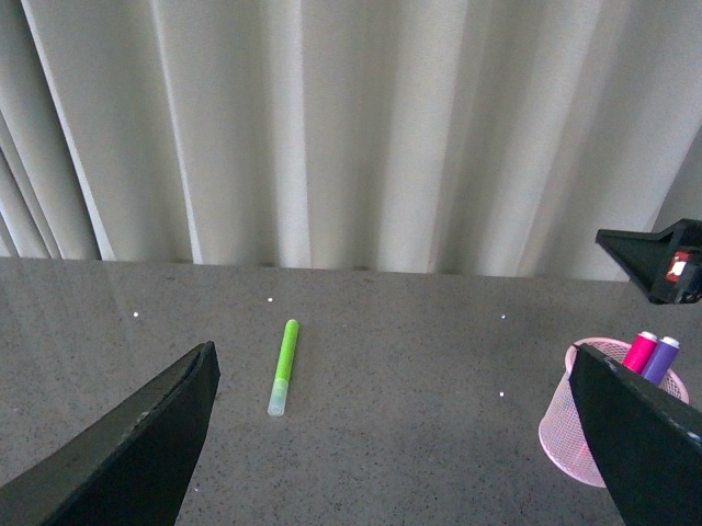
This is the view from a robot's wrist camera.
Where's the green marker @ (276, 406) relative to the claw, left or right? I'd say left.
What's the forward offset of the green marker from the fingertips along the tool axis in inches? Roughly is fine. Close to 9 inches.
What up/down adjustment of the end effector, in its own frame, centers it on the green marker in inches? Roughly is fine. Roughly 10 inches down.
